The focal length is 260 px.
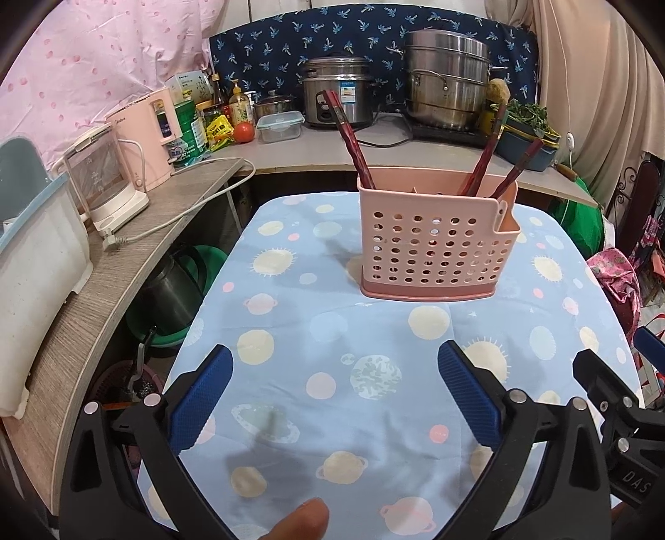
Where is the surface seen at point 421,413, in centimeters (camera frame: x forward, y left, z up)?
(20.5, -8.4, -13.7)

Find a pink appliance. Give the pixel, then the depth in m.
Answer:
[152,129], 0.441 m

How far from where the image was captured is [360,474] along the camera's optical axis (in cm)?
17.0

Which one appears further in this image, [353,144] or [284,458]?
[353,144]

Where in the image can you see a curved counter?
(125, 258)

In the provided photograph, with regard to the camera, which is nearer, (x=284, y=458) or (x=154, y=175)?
(x=284, y=458)

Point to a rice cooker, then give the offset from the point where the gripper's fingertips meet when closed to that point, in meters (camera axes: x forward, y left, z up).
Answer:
(342, 92), offset (0.525, -0.029, 0.583)

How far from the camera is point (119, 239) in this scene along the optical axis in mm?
320

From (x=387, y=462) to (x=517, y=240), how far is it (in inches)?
16.10

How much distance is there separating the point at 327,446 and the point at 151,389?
47.2cm

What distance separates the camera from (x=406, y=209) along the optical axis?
0.223 m

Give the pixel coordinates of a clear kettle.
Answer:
(104, 183)

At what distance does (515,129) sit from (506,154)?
3.86 inches

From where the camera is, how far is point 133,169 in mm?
444

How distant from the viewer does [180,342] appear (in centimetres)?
46.4

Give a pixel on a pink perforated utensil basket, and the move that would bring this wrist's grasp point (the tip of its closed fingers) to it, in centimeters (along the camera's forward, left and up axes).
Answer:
(434, 239), offset (10.9, -10.1, 6.5)

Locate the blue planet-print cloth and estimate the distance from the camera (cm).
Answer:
(374, 374), 24.2 cm

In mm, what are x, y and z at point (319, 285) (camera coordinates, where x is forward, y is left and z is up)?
(336, 18, -21)

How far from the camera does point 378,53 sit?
73.5cm

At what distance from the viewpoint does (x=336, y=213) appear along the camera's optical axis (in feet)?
1.501

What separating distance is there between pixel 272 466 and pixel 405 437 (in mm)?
125

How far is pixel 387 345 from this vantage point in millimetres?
264

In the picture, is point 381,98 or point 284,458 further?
point 381,98
